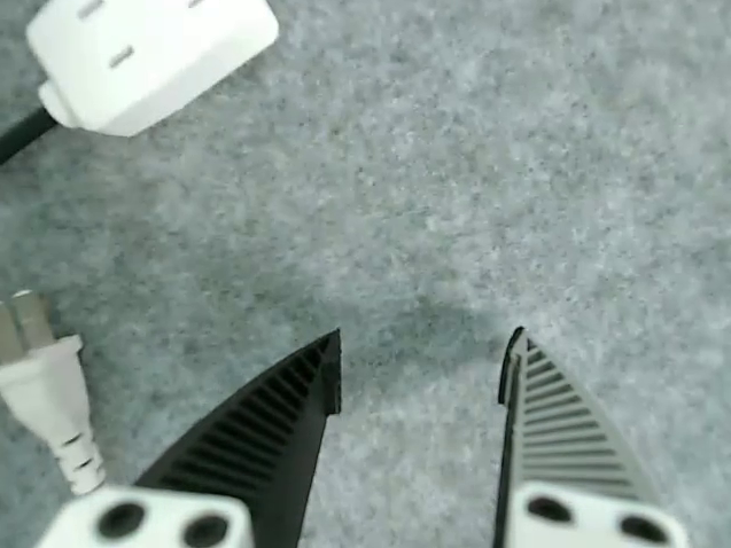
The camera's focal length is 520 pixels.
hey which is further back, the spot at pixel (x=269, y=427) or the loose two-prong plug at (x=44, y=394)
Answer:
the loose two-prong plug at (x=44, y=394)
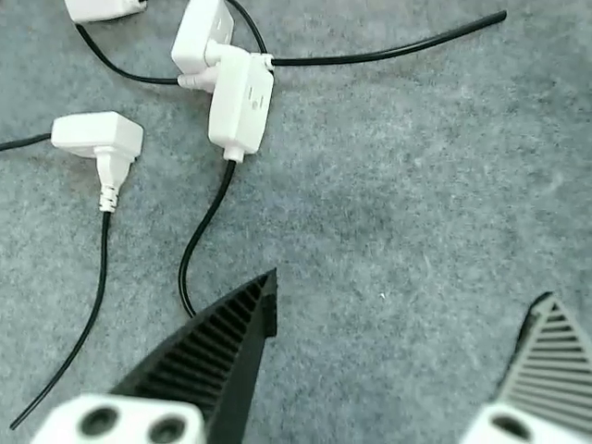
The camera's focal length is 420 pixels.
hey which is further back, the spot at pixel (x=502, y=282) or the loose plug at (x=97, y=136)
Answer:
the loose plug at (x=97, y=136)
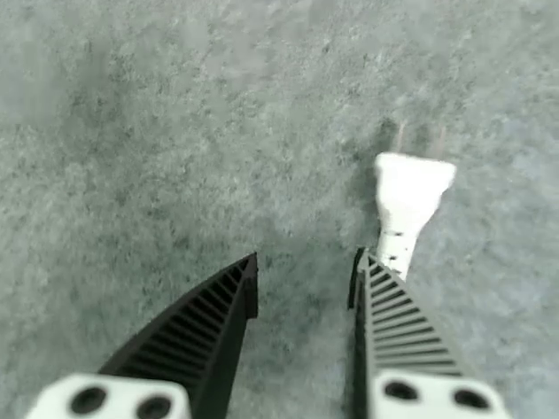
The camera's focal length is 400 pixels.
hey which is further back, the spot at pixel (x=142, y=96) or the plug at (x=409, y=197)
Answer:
the spot at pixel (x=142, y=96)
